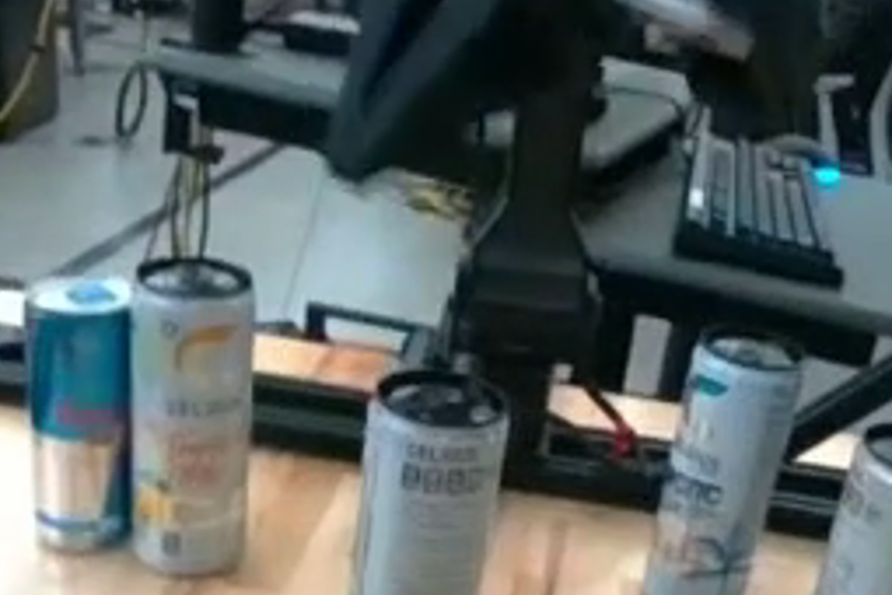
**Question:** If this photo were flipped horizontally, which side of the blue can near (78, 306) would the silver can near (746, 369) appear on, right or left?
**Answer:** Left

**Question:** As the camera sees it, on which side, right or left, is the silver can near (746, 369) free to be touched without a sideways swipe also catching the blue can near (78, 306)?
**Answer:** Right

